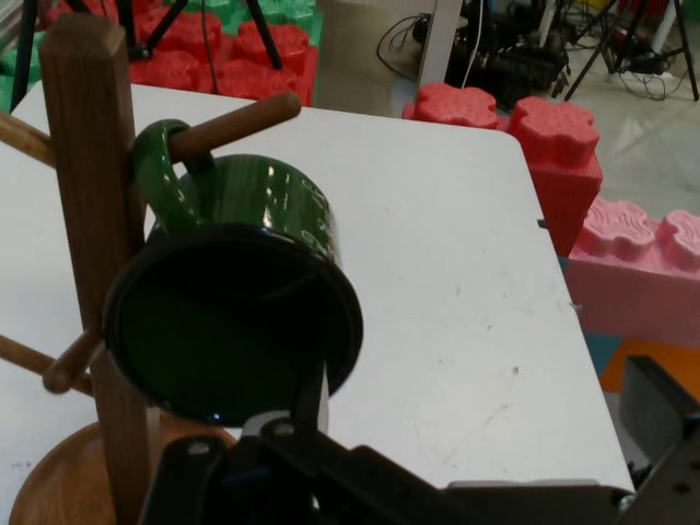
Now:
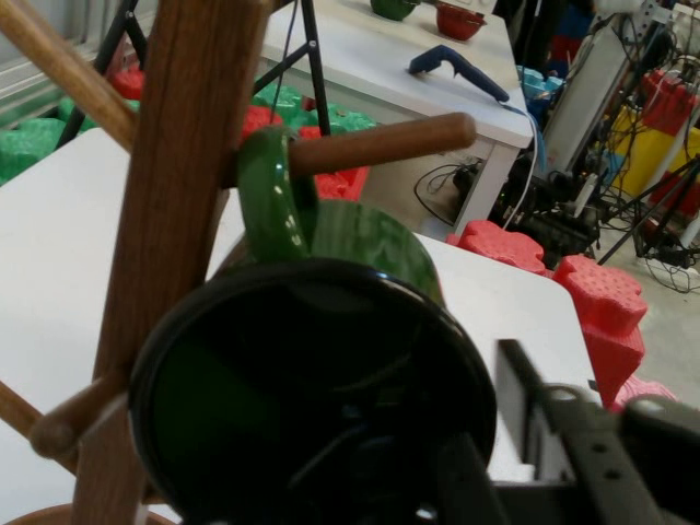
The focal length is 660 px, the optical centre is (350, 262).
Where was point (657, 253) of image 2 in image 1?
[630, 64]
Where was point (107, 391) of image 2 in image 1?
[91, 339]
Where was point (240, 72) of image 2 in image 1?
[114, 104]
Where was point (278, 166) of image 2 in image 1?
[163, 158]
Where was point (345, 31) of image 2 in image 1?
out of view
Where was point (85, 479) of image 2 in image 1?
[102, 397]
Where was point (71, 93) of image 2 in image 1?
[0, 138]
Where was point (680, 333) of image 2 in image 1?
[659, 140]
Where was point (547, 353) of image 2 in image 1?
[497, 204]
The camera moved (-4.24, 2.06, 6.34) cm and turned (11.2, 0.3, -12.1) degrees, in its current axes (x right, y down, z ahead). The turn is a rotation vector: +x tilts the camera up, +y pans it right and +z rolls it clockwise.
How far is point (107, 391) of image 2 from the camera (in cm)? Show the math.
In image 1: (91, 339)
Lens distortion: small
Without the rotation = (91, 339) rotated by (-11.2, -0.3, 12.1) degrees = (53, 414)
Shift in x = 53 - 107 = -54 px
Pixels from centre = 53 - 350 = -297 px
Depth = (focal length * move right - pixels from centre * move ahead) / shift = (660 * (-4.24) - (-297) * 6.34) / (-54) = (-2798.4 - (-1882.98)) / (-54) = -915.42 / (-54) = 17.0 cm
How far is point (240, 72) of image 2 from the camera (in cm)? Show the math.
In image 1: (114, 104)
Lens distortion: small
Without the rotation = (114, 104) rotated by (-11.2, -0.3, 12.1) degrees = (142, 190)
Shift in y = 190 - 72 = 118 px
Pixels from centre = 190 - 262 = -72 px
Depth = (focal length * move down - pixels from centre * move ahead) / shift = (660 * 2.06 - (-72) * 6.34) / 118 = (1359.6 - (-456.48)) / 118 = 1816.08 / 118 = 15.4 cm
